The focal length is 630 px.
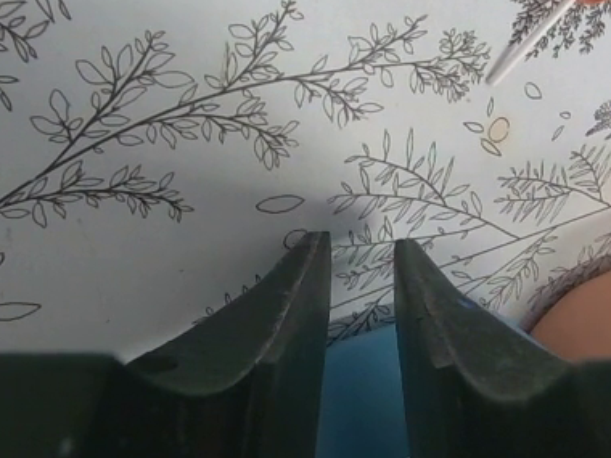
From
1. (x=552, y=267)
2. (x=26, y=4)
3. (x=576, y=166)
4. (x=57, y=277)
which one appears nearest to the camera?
(x=26, y=4)

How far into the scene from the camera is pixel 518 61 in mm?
154

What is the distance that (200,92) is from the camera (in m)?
0.120

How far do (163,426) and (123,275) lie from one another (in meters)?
0.095

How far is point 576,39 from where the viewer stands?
160mm

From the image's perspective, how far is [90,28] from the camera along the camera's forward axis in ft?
0.347

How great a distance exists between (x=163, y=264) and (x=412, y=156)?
64mm

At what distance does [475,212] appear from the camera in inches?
6.87

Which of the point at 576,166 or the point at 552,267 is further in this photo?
the point at 552,267

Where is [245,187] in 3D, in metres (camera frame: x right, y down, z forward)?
(-0.013, -0.009, 0.135)

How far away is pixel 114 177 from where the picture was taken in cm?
12.1

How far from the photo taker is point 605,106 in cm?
18.0

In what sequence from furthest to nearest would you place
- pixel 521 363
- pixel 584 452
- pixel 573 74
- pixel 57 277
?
1. pixel 573 74
2. pixel 57 277
3. pixel 521 363
4. pixel 584 452

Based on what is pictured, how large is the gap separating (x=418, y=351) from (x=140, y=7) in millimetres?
73

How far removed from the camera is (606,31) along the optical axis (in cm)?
16.5

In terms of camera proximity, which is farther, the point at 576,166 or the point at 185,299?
the point at 576,166

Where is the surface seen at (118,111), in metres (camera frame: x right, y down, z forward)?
(-0.033, -0.021, 0.115)

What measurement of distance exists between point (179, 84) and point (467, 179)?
0.276 feet

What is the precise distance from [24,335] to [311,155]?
67mm

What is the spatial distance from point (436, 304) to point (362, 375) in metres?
0.065

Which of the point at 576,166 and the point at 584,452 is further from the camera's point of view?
the point at 576,166

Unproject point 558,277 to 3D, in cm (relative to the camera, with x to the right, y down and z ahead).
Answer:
(8.7, 1.7, 21.2)

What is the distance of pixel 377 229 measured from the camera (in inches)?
6.29
